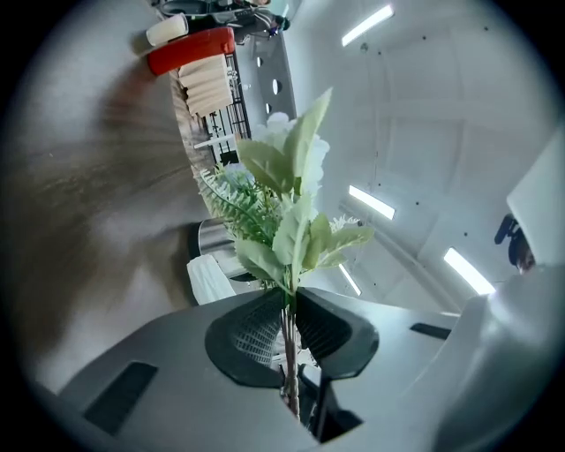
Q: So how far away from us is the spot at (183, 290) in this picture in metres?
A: 0.175 m.
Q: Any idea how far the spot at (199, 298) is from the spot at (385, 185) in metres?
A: 3.333 m.
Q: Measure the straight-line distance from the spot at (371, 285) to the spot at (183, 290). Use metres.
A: 4.354 m.
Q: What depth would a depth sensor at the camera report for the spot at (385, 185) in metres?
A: 2.429 m.
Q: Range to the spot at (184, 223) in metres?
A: 0.237 m.
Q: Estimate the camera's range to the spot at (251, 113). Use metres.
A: 5.457 m.
